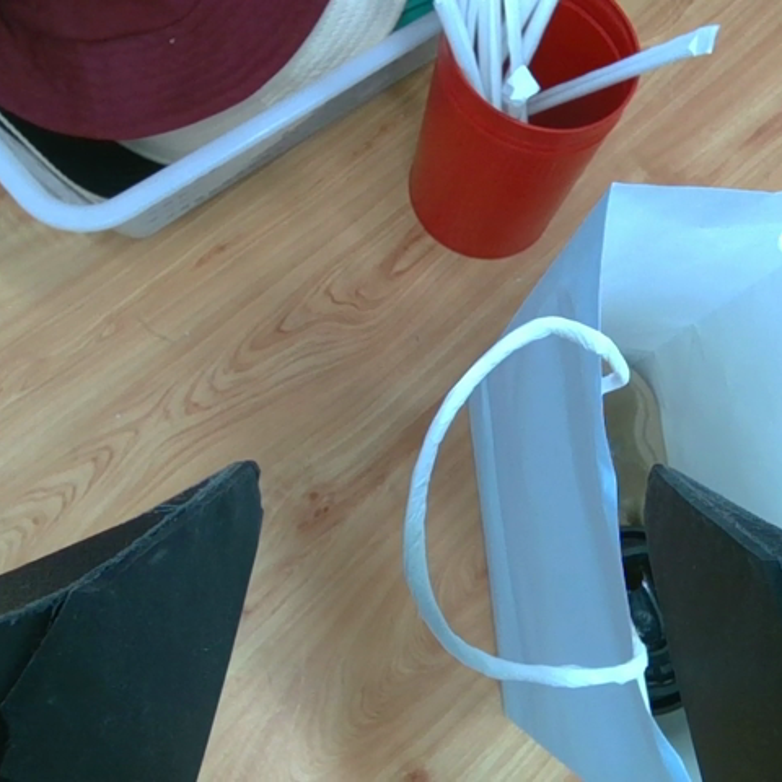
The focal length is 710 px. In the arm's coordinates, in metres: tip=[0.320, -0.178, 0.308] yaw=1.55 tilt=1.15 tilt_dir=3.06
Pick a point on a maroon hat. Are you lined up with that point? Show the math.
Maroon hat: at (114, 69)
Where the gripper would land if lowered vertically: (380, 552)
Offset right in the image: about -0.147 m
Offset up in the image: about 0.221 m
Image right, in the arm's axes = (cos(yaw), sin(yaw)) = (cos(1.55), sin(1.55)) = (0.021, 1.000)
Image up, in the arm's axes = (-sin(yaw), cos(yaw)) = (-1.000, 0.021)
Move = offset right * image right + offset up * image up = -0.147 * (0.021, 1.000) + 0.221 * (-1.000, 0.021) = (-0.224, -0.142) m
Target = tip + move = (0.320, -0.178) + (-0.224, -0.142) = (0.096, -0.320) m
Length of the move = sqrt((-0.224)^2 + (-0.142)^2) = 0.265 m
Lined up (within 0.02 m)? 0.265 >= 0.02, so no
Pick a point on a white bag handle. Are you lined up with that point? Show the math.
White bag handle: at (629, 675)
Where the gripper would land if lowered vertically: (380, 552)
Offset right in the image: about 0.057 m
Offset up in the image: about -0.044 m
Image right, in the arm's axes = (cos(yaw), sin(yaw)) = (cos(1.55), sin(1.55)) = (0.021, 1.000)
Image up, in the arm's axes = (-sin(yaw), cos(yaw)) = (-1.000, 0.021)
Move = offset right * image right + offset up * image up = 0.057 * (0.021, 1.000) + (-0.044) * (-1.000, 0.021) = (0.045, 0.056) m
Target = tip + move = (0.320, -0.178) + (0.045, 0.056) = (0.365, -0.122) m
Length of the move = sqrt(0.045^2 + 0.056^2) = 0.072 m
Lined up (within 0.02 m)? 0.072 >= 0.02, so no
